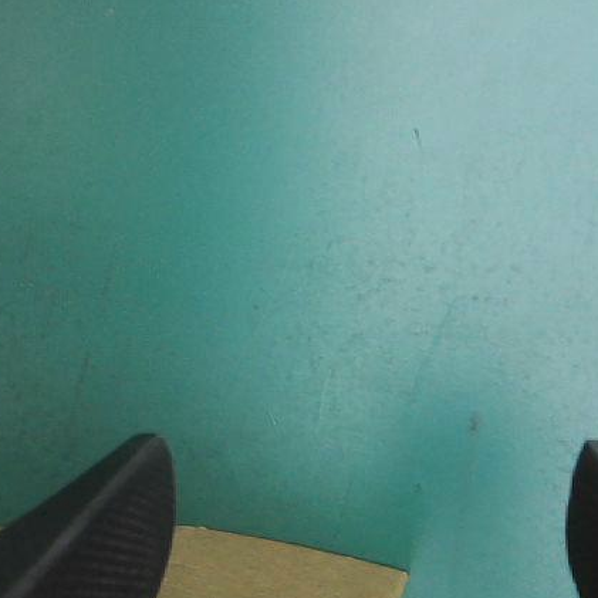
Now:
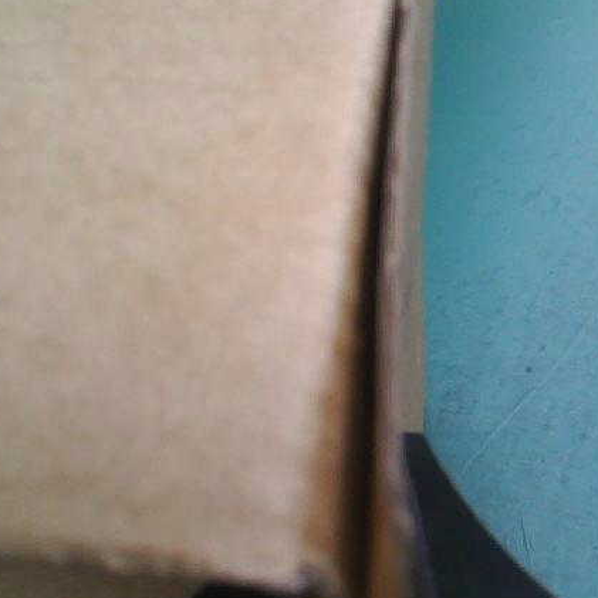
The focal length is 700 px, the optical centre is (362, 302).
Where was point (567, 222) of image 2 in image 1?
[262, 190]
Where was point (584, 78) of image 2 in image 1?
[253, 58]
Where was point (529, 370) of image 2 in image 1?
[256, 310]
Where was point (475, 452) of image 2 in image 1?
[232, 376]
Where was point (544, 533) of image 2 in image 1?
[283, 415]
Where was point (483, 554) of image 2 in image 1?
on the gripper
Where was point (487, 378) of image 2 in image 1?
[230, 324]
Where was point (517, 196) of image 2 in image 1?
[224, 176]
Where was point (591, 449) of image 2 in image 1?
[303, 354]
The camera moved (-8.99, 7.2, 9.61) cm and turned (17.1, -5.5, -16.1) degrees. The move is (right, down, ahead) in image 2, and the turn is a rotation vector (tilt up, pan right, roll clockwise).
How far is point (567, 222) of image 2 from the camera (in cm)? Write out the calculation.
In image 1: (262, 190)
Lens distortion: small
Corrected for the turn = (262, 190) rotated by (-17.1, 5.5, 16.1) degrees = (335, 384)
Parallax in x = 335 − 567 = -232 px
Pixels from centre = 335 − 362 = -27 px
Depth = (focal length × move right − pixels from centre × move ahead) ÷ parallax = (700 × (-8.99) − (-27) × 9.61) ÷ (-232) = (-6293 − (-259.47)) ÷ (-232) = -6033.53 ÷ (-232) = 26.0 cm
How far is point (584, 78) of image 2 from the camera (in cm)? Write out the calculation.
In image 1: (253, 58)
Lens distortion: small
Corrected for the turn = (253, 58) rotated by (-17.1, 5.5, 16.1) degrees = (364, 265)
Parallax in x = 364 − 584 = -220 px
Pixels from centre = 364 − 362 = 2 px
Depth = (focal length × move right − pixels from centre × move ahead) ÷ parallax = (700 × (-8.99) − 2 × 9.61) ÷ (-220) = (-6293 − 19.22) ÷ (-220) = -6312.22 ÷ (-220) = 28.7 cm
